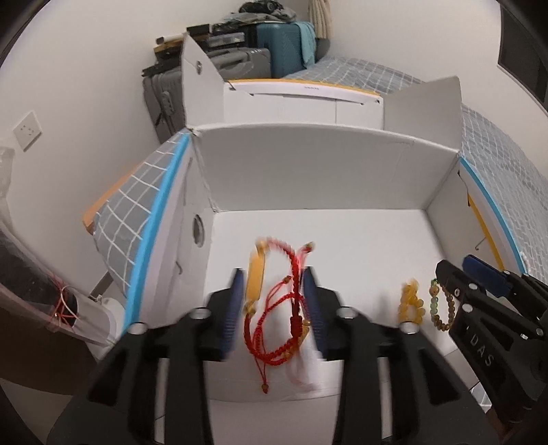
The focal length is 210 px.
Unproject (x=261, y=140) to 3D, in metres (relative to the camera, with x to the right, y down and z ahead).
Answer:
(-0.010, -0.080, 0.190)

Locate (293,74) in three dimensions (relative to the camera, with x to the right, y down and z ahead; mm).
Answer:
(84, -606, 690)

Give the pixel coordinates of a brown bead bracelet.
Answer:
(442, 308)

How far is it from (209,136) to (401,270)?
262 millimetres

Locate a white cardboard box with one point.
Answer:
(308, 178)

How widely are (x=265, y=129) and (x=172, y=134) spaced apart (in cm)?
58.9

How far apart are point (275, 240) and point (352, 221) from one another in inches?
4.16

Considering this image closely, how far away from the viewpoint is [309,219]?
263 mm

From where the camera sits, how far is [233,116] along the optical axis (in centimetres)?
37.0

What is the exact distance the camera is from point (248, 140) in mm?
188

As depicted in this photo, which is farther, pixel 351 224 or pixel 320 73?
pixel 320 73

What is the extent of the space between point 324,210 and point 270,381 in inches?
8.37

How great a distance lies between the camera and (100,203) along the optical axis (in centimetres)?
35.6

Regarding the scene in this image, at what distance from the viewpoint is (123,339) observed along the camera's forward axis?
55mm

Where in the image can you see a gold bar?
(255, 276)

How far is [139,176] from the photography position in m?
0.316

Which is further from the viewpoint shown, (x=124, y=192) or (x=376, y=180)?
(x=124, y=192)

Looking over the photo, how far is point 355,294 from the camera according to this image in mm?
206

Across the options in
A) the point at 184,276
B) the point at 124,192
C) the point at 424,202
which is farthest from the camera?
the point at 124,192

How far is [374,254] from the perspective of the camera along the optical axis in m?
0.235
